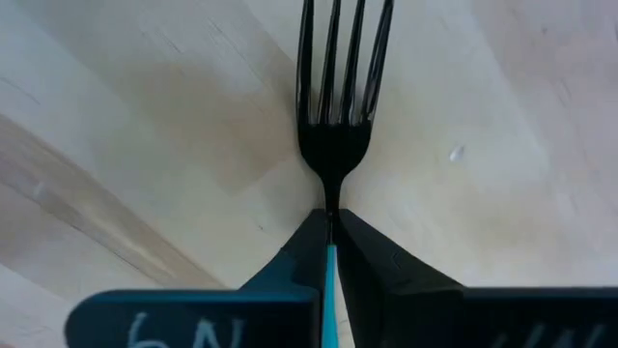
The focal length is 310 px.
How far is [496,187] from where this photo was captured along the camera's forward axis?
102 mm

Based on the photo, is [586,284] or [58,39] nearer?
[58,39]

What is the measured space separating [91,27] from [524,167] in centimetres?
13.0

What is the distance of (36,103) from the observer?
87 mm

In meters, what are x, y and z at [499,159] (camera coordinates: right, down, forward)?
(0.060, -0.004, 0.098)

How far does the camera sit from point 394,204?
4.11 inches

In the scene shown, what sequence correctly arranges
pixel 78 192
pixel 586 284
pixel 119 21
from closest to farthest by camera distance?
pixel 119 21 → pixel 78 192 → pixel 586 284

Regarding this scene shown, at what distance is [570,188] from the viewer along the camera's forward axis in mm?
103

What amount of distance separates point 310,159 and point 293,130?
0.034ft

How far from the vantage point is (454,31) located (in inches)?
3.17

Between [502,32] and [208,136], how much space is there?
0.278ft

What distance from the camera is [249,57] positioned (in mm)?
83

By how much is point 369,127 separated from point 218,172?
0.048 metres

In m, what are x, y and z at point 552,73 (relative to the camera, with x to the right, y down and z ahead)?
(0.068, -0.027, 0.086)

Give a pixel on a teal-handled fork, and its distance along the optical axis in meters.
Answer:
[333,145], 0.094 meters

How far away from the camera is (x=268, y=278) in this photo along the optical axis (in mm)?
61

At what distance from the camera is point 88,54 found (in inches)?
3.20

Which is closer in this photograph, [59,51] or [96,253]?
[59,51]
